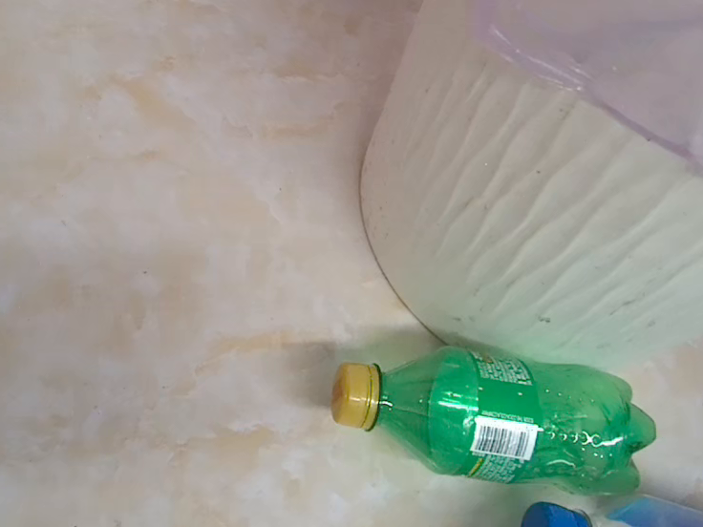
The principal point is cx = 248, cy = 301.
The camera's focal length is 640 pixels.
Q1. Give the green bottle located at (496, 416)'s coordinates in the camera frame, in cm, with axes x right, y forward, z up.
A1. (11.3, 30.8, -6.2)

